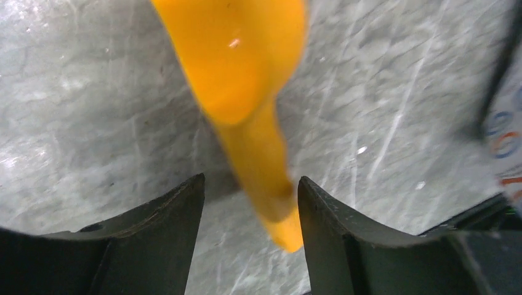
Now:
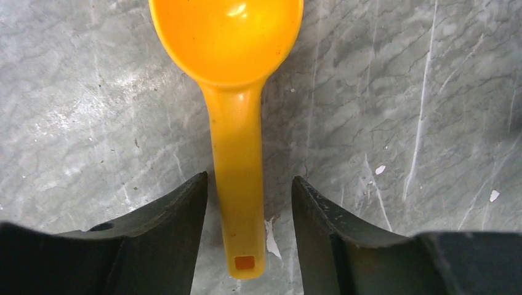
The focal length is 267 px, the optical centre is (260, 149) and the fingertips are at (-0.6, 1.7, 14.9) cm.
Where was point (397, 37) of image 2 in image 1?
[408, 38]
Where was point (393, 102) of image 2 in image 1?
[388, 94]
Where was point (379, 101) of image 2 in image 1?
[379, 90]
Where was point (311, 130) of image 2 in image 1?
[325, 102]
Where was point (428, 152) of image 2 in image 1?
[395, 142]
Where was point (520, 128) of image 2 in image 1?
[453, 134]
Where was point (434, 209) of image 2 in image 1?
[385, 190]
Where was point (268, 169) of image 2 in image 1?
[282, 129]
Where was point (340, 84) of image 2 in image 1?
[357, 66]
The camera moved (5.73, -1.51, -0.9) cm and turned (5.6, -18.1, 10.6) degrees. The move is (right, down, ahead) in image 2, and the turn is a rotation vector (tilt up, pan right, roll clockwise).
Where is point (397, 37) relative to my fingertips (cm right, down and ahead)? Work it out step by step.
Match in image 1: (408, 38)
Lens distortion: small
Corrected for the turn = (408, 38) rotated by (-5.6, 18.1, -10.6) degrees = (506, 5)
Shift in x = 506 - 397 = 109 px
Pixels from centre = 506 - 260 = 246 px
Depth = (focal length * move right - pixels from centre * move ahead) / shift = (267 * 5.73 - 246 * (-0.9)) / 109 = (1529.91 - (-221.4)) / 109 = 1751.31 / 109 = 16.1 cm
Right of the camera: about 8.4 cm
Down from the camera: about -6.9 cm
From the fingertips = (right, down, depth) - fingertips = (8.4, -6.9, 16.1) - (-0.6, 1.7, 14.9) = (9.0, -8.6, 1.2) cm
Would the fingertips close on that exact spot? no
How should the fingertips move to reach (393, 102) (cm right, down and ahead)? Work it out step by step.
Match in image 1: (388, 94)
Lens distortion: small
Corrected for the turn = (388, 94) rotated by (-5.6, 18.1, -10.6) degrees = (496, 75)
Shift in x = 496 - 393 = 103 px
Pixels from centre = 496 - 260 = 236 px
Depth = (focal length * move right - pixels from centre * move ahead) / shift = (267 * 5.73 - 236 * (-0.9)) / 103 = (1529.91 - (-212.4)) / 103 = 1742.31 / 103 = 16.9 cm
Right of the camera = (x - centre x) * depth / focal length = (393 - 260) * 16.9 / 267 = 8.4 cm
Down from the camera = (y - centre y) * depth / focal length = (102 - 149) * 16.9 / 267 = -3.0 cm
From the fingertips = (right, down, depth) - fingertips = (8.4, -3.0, 16.9) - (-0.6, 1.7, 14.9) = (9.0, -4.7, 2.0) cm
Would the fingertips close on that exact spot? no
